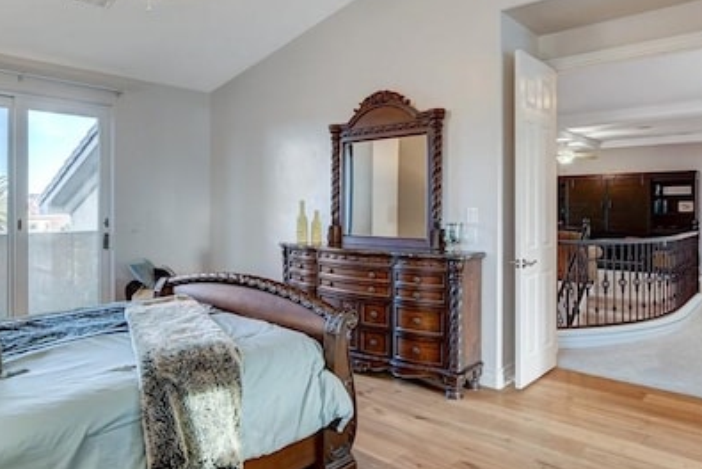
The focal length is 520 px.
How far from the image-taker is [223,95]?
223 inches

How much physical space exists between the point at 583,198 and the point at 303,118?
339 inches

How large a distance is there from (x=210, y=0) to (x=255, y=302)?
2.69 m

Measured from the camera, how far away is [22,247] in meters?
4.32

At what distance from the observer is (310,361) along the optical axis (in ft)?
7.67

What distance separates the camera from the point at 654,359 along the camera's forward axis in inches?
186

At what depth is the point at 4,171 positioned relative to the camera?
4.19 metres

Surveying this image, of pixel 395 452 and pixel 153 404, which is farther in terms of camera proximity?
pixel 395 452

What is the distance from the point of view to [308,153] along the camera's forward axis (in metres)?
4.97

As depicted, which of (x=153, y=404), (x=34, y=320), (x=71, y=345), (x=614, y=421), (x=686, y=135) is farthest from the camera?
(x=686, y=135)

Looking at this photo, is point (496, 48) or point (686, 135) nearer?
point (496, 48)

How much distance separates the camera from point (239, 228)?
5.61 m

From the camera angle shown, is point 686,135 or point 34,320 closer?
point 34,320

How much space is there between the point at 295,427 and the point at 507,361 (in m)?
2.27

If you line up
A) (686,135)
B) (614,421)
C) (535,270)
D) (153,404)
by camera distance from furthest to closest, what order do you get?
(686,135)
(535,270)
(614,421)
(153,404)

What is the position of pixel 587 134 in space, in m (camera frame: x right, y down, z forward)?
(3.98, -1.74, 9.21)

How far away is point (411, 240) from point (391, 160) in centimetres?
69

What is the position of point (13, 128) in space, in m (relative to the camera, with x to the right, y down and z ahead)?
(-2.94, -0.92, 4.21)

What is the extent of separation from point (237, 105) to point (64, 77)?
1742 mm

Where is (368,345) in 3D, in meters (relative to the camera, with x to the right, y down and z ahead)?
(0.11, 0.83, 4.04)

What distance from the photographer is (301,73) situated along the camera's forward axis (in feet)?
16.3

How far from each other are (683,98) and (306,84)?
5.00 meters

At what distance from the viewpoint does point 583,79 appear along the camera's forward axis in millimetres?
5890
